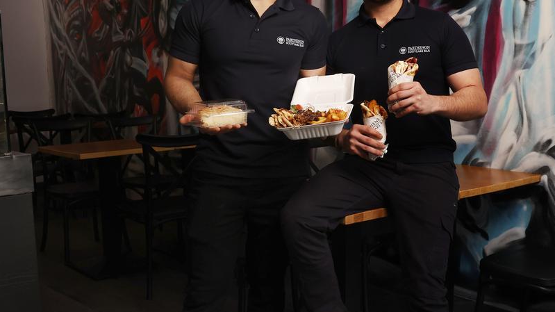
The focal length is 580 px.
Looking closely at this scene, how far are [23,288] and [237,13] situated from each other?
4.74ft

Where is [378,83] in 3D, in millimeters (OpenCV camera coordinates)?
(367, -265, 2091)

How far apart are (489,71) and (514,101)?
198mm

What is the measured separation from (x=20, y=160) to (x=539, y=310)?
2.35m

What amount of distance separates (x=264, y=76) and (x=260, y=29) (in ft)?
0.51

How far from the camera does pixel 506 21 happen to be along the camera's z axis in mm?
2636

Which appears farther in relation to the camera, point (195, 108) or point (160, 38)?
point (160, 38)

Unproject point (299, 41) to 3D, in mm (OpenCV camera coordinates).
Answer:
(74, -387, 1963)

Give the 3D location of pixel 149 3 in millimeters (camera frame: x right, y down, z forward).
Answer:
(-1157, -1397, 5422)

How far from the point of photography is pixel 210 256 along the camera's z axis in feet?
6.24

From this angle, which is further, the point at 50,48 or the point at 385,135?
the point at 50,48

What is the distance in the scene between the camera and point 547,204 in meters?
2.56

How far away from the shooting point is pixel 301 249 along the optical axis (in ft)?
6.05

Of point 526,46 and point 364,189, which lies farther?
point 526,46

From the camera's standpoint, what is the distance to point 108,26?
612 centimetres

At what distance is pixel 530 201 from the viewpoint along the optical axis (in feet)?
8.61

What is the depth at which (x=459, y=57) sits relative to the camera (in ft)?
6.46

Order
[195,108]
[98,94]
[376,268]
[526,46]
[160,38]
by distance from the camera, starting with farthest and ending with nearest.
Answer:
1. [98,94]
2. [160,38]
3. [376,268]
4. [526,46]
5. [195,108]

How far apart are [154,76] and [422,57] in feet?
12.5

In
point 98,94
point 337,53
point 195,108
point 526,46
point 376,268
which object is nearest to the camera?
point 195,108

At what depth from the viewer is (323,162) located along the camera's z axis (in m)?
3.74

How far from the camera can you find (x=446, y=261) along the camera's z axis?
1.87 m

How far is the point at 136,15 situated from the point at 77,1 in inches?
58.3
